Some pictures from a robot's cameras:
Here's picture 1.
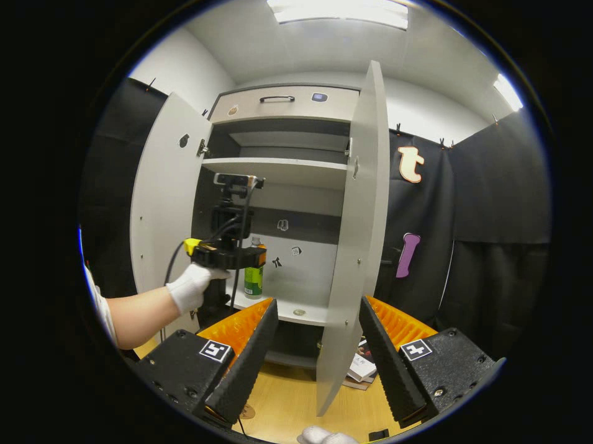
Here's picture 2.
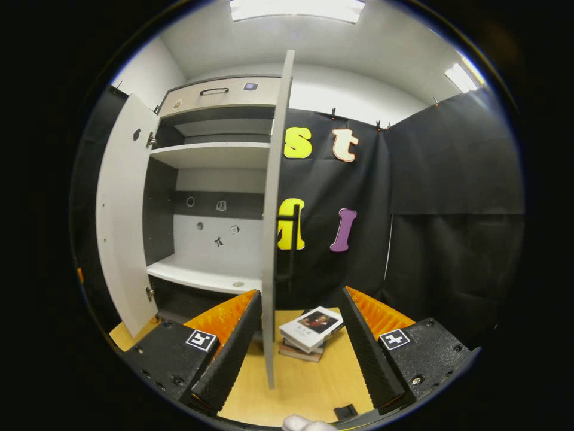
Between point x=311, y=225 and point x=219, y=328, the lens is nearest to point x=219, y=328.
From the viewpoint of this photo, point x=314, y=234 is 1065 millimeters away.
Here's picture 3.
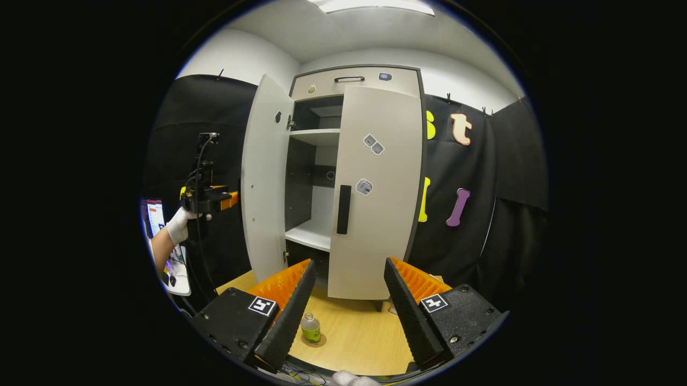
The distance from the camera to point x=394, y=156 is 420 millimeters.
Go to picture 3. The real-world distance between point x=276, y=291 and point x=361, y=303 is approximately 702 millimeters.
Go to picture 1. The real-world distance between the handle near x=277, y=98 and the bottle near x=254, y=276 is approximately 649 millimeters.
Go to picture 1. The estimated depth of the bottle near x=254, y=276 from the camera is 538 millimeters.
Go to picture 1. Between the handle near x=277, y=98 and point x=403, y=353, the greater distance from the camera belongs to the handle near x=277, y=98.
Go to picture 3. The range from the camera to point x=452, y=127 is 789 millimeters.
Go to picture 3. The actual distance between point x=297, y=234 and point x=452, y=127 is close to 1233 millimeters.
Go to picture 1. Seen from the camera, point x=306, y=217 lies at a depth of 709 millimeters.
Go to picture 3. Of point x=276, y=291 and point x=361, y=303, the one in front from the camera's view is point x=276, y=291.
